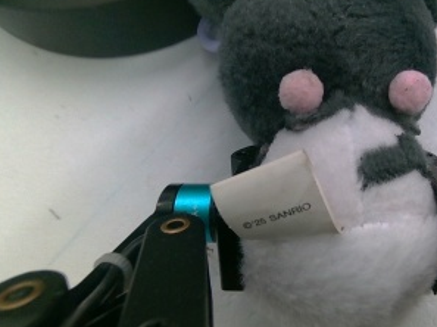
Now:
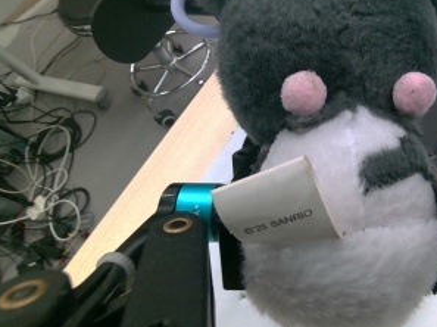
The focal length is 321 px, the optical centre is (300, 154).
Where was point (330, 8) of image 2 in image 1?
moved
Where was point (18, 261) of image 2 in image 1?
out of view
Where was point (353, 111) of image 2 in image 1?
moved
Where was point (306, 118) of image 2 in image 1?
moved
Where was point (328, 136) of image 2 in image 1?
moved
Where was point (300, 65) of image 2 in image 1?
moved
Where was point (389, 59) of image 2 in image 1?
moved
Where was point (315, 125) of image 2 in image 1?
moved
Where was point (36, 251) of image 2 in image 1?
out of view
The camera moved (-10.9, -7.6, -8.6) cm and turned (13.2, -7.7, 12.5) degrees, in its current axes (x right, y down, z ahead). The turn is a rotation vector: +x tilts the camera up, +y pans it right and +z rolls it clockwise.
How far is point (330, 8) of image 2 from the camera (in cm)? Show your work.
Same point in image 1: it moved, so can't triangulate
Depth by eye ≈ 6.5 cm
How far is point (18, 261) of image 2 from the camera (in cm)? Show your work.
Same point in image 1: out of view, so can't triangulate
Depth by eye ≈ 104.3 cm
